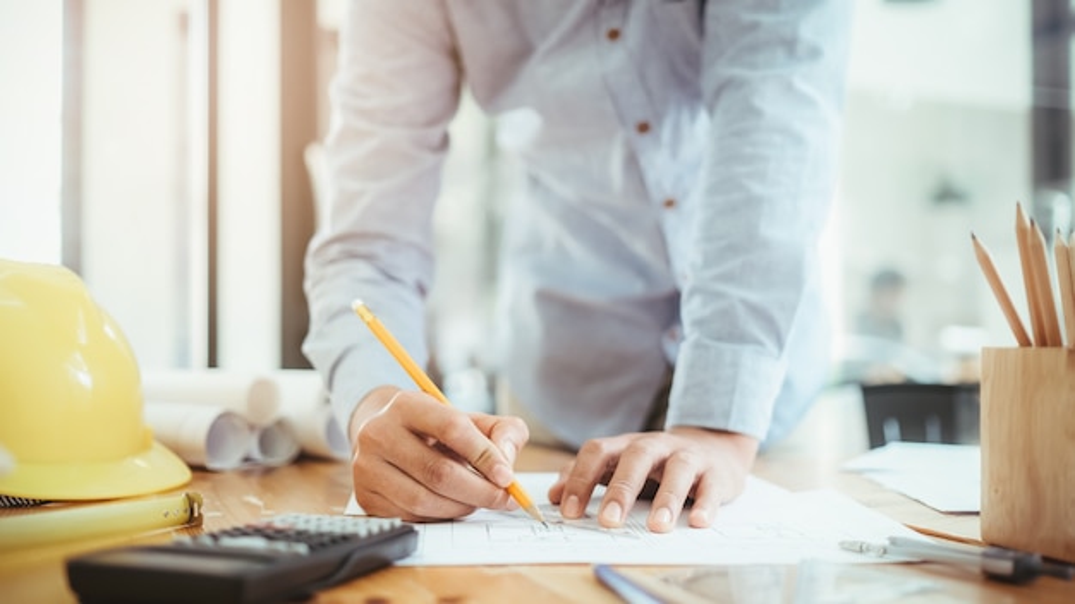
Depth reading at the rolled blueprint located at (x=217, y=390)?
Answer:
112.4 centimeters.
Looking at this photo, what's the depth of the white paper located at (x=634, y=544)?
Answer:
74.7 centimeters.
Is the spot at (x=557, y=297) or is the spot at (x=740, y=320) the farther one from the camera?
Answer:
The spot at (x=557, y=297).
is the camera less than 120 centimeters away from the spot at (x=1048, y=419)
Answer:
Yep.
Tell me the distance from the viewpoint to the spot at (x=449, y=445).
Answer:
80.6 centimeters.
